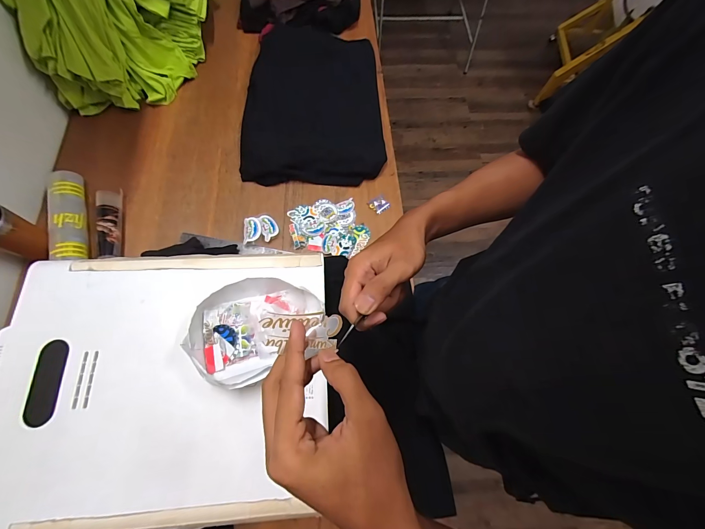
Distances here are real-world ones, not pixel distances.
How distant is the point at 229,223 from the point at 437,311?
547 mm

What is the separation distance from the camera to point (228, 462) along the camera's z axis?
0.45 metres

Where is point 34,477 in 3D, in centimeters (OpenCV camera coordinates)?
(-43.6, 29.3, 42.2)

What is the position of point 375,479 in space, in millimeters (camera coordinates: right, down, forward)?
(15, 136, 195)

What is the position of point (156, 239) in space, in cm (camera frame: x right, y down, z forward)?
(-46.8, -6.0, 73.3)

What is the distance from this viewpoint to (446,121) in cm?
199.3

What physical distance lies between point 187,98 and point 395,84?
153.6cm

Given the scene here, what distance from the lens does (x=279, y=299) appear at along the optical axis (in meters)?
0.52

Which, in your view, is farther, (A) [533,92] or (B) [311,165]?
(A) [533,92]

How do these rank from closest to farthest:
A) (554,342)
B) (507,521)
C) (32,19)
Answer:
1. (554,342)
2. (32,19)
3. (507,521)

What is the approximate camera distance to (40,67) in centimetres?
74.9

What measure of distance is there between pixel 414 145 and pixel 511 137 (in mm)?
602

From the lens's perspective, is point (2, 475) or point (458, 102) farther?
point (458, 102)

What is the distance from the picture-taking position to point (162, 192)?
30.73 inches

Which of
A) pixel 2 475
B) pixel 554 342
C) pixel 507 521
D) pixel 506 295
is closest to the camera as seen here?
pixel 554 342

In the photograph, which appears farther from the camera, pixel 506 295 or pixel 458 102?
pixel 458 102

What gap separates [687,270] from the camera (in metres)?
0.23

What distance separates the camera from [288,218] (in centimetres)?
77.0

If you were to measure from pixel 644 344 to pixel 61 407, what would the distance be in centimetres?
71.0

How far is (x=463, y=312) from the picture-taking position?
40.2 cm

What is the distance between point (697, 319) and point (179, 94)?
1.13 m

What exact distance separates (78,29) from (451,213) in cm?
95.1

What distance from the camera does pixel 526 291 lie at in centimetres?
31.0
